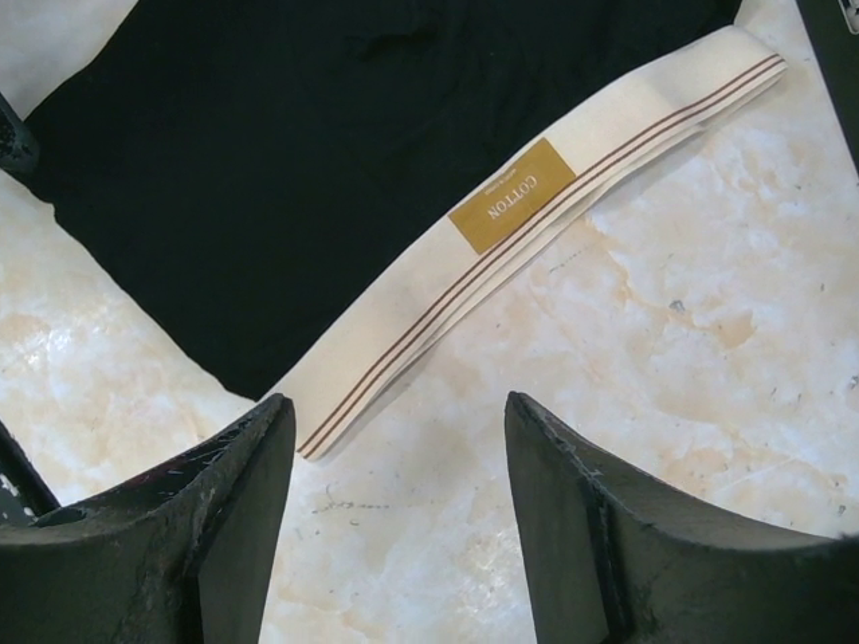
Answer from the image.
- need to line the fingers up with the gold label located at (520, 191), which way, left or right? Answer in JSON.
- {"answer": "right"}
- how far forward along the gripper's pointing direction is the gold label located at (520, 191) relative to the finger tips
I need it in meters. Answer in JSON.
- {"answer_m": 0.134}
